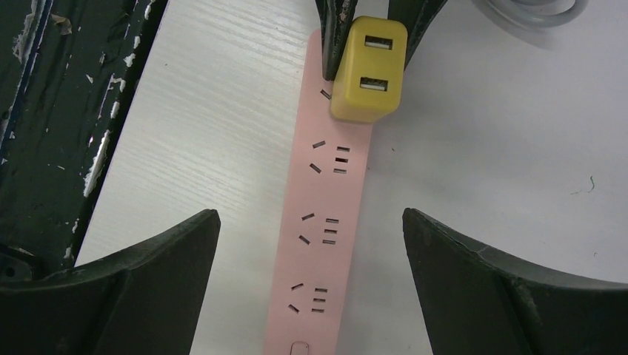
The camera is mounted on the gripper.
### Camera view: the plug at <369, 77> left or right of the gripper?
Right

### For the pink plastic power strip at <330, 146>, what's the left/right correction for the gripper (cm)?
Right 1.2 centimetres

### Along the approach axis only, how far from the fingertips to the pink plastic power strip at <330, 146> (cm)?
4.6 centimetres

